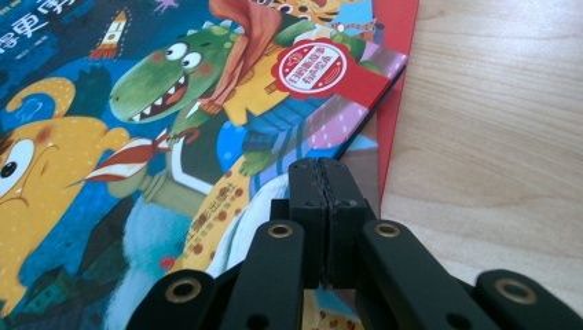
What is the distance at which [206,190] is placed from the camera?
11.4 centimetres

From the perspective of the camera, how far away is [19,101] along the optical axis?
16.1 centimetres

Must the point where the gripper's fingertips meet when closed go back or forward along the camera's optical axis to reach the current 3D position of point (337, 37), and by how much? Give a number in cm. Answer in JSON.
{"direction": "forward", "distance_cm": 2.7}

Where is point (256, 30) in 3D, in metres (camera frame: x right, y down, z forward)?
(-0.018, -0.068, 0.153)

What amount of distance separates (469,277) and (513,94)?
92 millimetres

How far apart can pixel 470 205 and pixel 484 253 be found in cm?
1.9

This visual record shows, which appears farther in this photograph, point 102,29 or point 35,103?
point 102,29

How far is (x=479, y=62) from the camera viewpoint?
0.15 m

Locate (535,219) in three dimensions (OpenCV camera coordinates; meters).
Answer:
(0.096, 0.021, 0.116)

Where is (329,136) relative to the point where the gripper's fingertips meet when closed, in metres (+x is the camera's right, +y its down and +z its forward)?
(0.006, -0.017, 0.003)

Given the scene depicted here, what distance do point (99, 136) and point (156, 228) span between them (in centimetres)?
5.9

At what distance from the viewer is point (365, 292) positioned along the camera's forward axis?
0.07 m

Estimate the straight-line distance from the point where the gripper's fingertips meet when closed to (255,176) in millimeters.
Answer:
22

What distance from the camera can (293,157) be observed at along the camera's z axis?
11.4 centimetres

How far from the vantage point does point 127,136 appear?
13.4 cm

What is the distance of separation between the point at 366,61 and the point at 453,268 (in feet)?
0.30

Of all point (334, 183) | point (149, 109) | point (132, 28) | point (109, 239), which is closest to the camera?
point (334, 183)

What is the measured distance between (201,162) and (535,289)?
106mm

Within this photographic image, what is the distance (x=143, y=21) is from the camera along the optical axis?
17.6cm

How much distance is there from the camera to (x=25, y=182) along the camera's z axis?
13.2 centimetres

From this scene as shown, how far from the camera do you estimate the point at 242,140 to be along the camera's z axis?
121 mm

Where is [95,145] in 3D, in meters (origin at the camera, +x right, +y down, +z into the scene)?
(-0.089, -0.009, 0.135)

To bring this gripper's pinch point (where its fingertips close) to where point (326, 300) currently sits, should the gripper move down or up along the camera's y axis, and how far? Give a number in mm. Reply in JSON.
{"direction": "down", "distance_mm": 31}

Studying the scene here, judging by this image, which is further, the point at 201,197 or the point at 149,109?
the point at 149,109

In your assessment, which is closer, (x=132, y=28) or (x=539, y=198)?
(x=539, y=198)

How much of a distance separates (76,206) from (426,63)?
0.18 m

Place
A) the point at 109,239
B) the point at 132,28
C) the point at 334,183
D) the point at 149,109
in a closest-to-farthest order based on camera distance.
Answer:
the point at 334,183 → the point at 109,239 → the point at 149,109 → the point at 132,28
